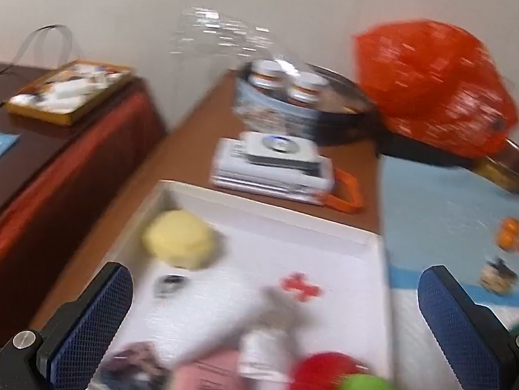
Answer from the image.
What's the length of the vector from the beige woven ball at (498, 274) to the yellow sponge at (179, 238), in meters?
0.398 m

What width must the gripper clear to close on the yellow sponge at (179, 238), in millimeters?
73 mm

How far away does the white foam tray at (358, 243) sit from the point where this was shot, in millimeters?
380 mm

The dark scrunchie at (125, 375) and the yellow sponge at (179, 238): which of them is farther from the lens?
the yellow sponge

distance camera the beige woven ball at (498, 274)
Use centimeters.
37.4 cm

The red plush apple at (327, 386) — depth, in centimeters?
21.3 cm

